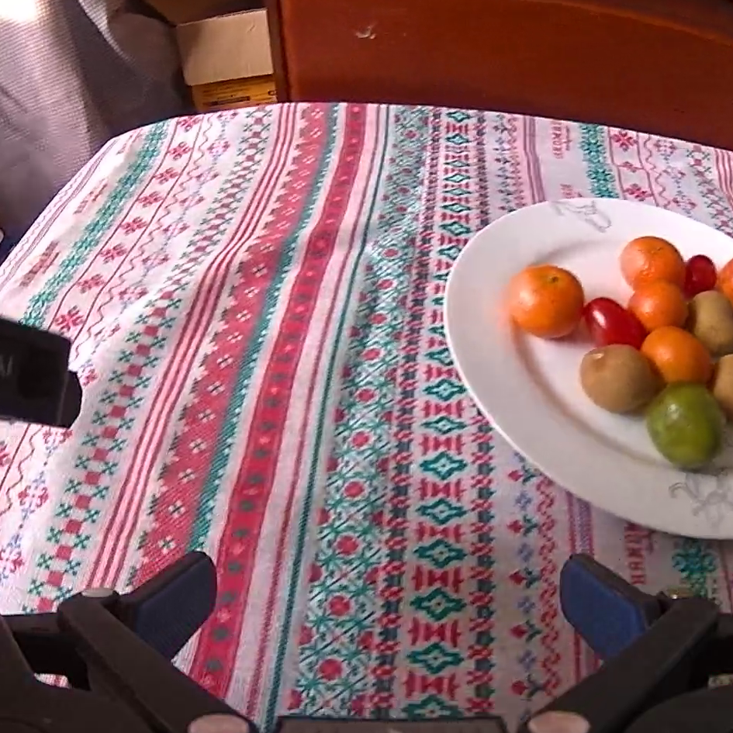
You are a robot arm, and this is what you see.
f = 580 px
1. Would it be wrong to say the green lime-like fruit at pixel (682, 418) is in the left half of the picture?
yes
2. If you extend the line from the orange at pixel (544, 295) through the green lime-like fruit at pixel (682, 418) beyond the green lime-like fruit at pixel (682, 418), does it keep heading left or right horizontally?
right
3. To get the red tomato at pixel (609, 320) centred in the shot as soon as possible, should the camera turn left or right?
right
